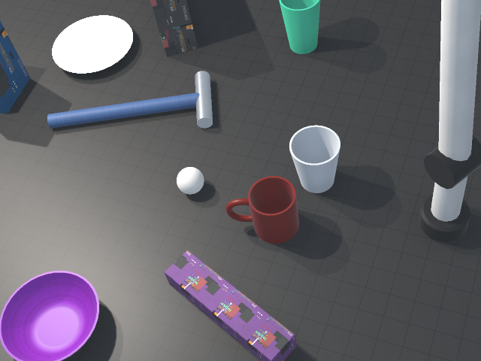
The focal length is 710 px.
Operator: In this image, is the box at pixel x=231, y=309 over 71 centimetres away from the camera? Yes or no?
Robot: yes
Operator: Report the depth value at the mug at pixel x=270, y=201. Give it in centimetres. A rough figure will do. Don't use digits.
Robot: one hundred seven centimetres
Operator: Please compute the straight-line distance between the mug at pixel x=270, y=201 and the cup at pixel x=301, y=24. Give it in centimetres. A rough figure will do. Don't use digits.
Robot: thirty-three centimetres
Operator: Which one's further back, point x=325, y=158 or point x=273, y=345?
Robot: point x=325, y=158
